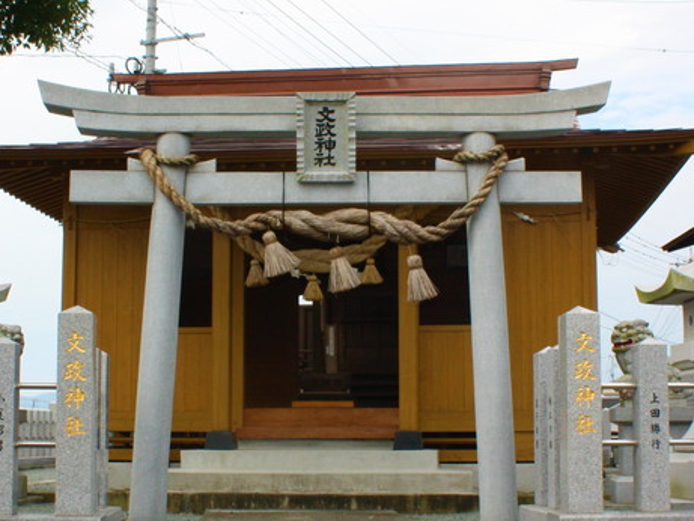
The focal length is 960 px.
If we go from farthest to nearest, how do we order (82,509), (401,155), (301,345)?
(301,345)
(401,155)
(82,509)

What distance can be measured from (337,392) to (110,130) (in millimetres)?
9575

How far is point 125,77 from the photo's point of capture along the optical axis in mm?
12860

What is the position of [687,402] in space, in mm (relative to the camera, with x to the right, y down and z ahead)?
(3326, 1398, 9372)

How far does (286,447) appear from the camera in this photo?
10452mm

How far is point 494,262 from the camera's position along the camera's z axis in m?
7.01

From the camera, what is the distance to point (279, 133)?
7103 mm

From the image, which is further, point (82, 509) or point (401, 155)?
point (401, 155)

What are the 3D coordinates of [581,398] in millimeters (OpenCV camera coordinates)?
(1501, 885, 6114)

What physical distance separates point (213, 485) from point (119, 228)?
3223 mm

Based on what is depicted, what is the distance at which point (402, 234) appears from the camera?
7.08 meters

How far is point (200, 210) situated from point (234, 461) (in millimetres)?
3779

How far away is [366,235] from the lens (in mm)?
7279

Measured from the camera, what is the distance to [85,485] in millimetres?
5719

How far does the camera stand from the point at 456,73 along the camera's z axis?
12073 mm

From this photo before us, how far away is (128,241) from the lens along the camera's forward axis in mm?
10888

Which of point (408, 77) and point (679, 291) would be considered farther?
point (408, 77)

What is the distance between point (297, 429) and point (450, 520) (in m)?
2.62

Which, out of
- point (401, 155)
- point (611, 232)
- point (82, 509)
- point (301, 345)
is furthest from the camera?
point (301, 345)

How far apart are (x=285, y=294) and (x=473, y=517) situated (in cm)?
508

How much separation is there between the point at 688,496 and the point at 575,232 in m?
3.82

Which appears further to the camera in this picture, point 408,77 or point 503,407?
point 408,77

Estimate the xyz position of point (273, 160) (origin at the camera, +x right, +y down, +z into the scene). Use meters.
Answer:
(-0.83, -1.11, 10.75)
